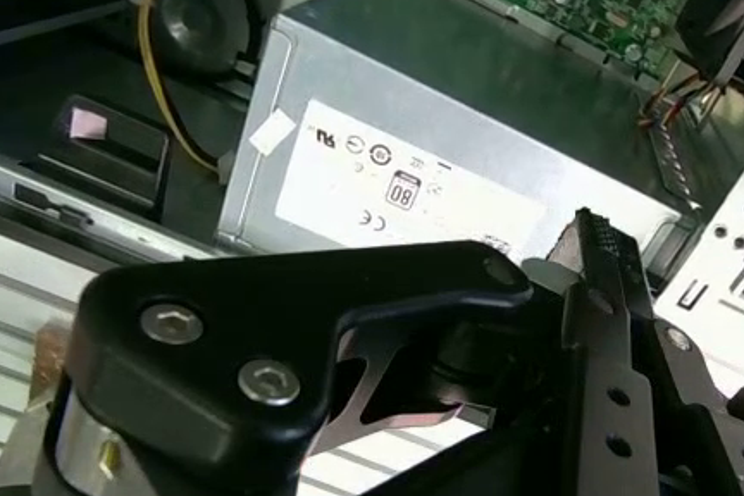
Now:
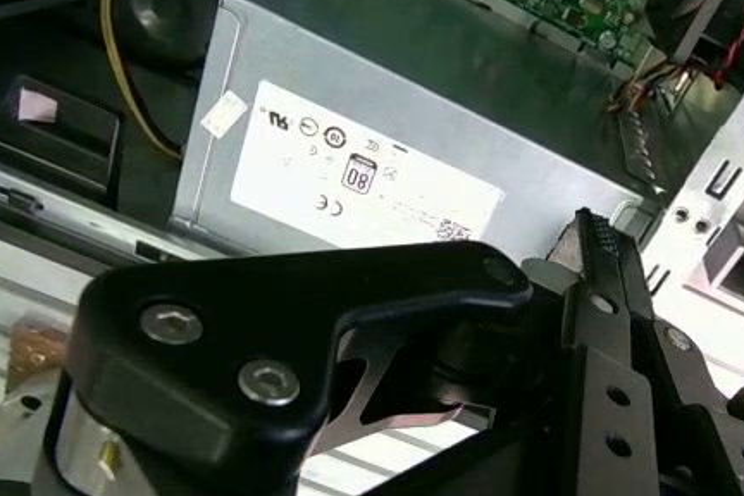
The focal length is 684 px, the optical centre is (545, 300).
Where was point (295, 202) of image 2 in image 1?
[338, 217]
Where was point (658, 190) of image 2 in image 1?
[694, 205]
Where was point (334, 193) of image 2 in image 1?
[378, 209]
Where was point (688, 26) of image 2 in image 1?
[729, 48]
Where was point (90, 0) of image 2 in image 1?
[123, 13]
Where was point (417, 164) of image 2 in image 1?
[461, 181]
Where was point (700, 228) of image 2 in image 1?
[738, 244]
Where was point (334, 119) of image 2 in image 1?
[381, 137]
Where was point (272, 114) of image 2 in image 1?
[320, 132]
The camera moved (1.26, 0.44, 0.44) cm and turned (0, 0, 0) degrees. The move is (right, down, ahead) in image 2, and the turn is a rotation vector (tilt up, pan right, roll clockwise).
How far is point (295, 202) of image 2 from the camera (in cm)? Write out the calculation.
Match in image 1: (338, 217)
Lens distortion: small
Corrected for the turn = (338, 217) rotated by (0, 0, 0) degrees = (338, 217)
Disparity in x = 338 - 295 = 43 px
Pixels from centre = 338 - 545 = -207 px
Depth = (focal length · move right - pixels from centre · move ahead) / disparity = (684 · 1.26 - (-207) · 0.44) / 43 = (861.84 - (-91.08)) / 43 = 952.92 / 43 = 22.2 cm
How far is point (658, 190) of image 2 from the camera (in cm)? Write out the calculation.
Match in image 1: (694, 205)
Lens distortion: small
Corrected for the turn = (694, 205) rotated by (0, 0, 0) degrees = (694, 205)
Disparity in x = 694 - 658 = 36 px
Pixels from centre = 694 - 545 = 149 px
Depth = (focal length · move right - pixels from centre · move ahead) / disparity = (684 · 1.26 - 149 · 0.44) / 36 = (861.84 - 65.56) / 36 = 796.28 / 36 = 22.1 cm
